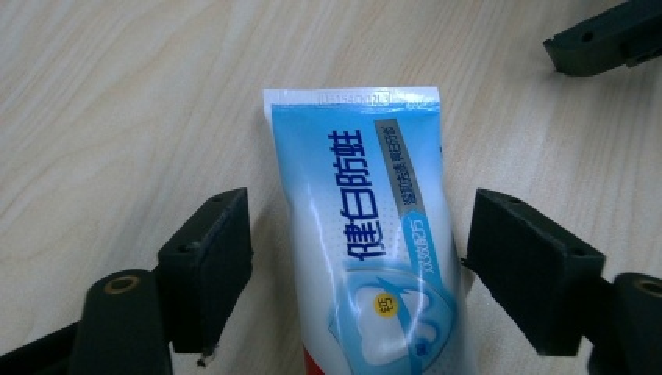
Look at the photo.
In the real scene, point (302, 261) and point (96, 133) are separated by 4 in, point to point.
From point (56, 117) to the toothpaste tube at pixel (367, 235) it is 5 in.
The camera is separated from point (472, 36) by 5 in.
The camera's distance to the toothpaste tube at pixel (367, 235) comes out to 3 in.
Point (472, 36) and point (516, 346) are 4 in apart.
